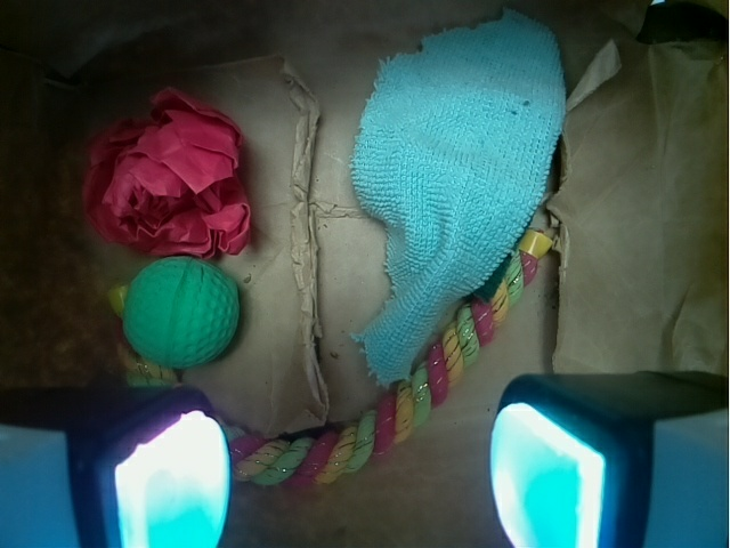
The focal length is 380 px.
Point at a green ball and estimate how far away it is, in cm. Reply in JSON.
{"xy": [181, 311], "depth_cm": 12.9}
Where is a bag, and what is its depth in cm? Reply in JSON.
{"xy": [639, 274], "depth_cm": 16.1}
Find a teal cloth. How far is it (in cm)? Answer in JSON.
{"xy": [463, 161], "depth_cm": 12.3}
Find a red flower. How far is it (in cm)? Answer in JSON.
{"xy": [170, 188], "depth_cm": 10.9}
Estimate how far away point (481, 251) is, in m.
0.124
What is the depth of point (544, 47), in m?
0.139
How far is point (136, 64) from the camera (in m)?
0.146
